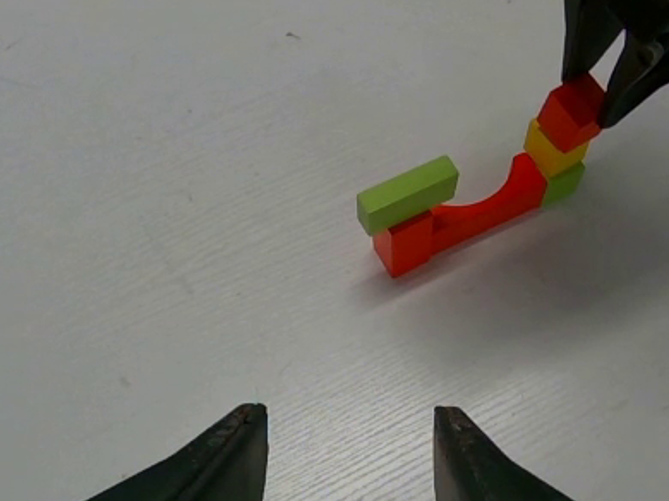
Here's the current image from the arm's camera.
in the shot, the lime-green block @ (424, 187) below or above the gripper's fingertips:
above
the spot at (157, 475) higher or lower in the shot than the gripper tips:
lower
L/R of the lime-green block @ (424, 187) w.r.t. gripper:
right
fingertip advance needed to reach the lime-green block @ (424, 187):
182 millimetres
